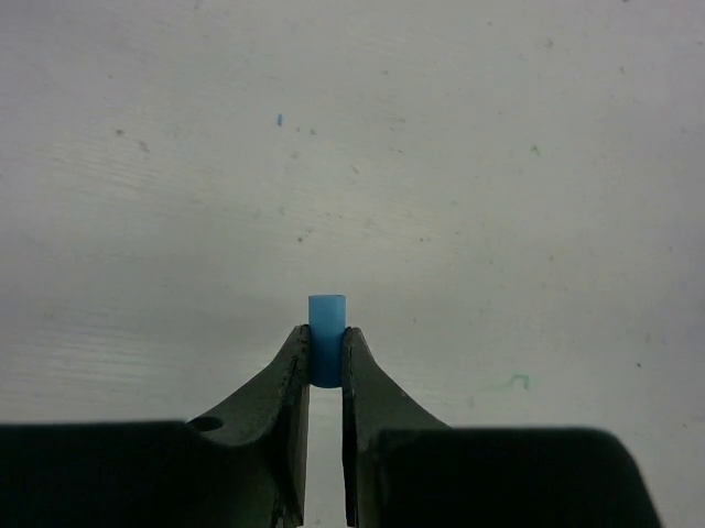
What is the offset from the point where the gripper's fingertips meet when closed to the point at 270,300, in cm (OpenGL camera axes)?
(-3.9, 0.7, -8.1)

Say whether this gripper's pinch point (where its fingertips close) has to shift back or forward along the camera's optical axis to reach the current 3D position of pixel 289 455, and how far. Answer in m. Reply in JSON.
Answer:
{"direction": "back", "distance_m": 0.068}

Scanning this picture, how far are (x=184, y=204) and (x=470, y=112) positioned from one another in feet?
0.562

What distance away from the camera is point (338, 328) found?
0.446 ft

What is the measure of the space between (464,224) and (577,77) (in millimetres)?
127

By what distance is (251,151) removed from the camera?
0.223 metres

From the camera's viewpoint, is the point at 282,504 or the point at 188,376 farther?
the point at 188,376

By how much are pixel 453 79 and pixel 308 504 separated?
0.848 ft

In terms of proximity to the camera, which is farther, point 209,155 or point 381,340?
point 381,340

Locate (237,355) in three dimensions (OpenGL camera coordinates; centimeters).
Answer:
(-6.4, -4.7, -22.6)

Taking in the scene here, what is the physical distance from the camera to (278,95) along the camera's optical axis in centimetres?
22.6

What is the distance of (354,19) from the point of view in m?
0.235

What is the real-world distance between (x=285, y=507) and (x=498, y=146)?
24.0 centimetres

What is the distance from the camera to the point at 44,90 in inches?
7.78

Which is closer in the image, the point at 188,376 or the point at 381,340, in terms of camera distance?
the point at 188,376

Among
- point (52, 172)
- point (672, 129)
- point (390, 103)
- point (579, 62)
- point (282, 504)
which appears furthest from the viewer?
point (672, 129)

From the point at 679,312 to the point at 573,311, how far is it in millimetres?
94

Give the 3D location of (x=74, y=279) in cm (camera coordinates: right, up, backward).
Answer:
(-13.7, -0.6, -20.4)

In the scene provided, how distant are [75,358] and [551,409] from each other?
0.279 metres

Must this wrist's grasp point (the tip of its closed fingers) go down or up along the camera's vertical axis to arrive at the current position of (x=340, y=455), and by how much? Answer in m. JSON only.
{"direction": "down", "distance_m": 0.083}

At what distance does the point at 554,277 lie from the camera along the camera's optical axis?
277 millimetres

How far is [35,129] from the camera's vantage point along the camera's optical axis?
19.7 cm

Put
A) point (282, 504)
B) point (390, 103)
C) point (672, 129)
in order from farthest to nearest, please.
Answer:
point (672, 129), point (390, 103), point (282, 504)

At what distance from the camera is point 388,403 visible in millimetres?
86

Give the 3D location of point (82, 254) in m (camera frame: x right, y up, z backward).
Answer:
(-0.133, 0.006, -0.204)

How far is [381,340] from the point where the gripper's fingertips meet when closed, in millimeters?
103

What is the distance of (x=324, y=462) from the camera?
241 millimetres
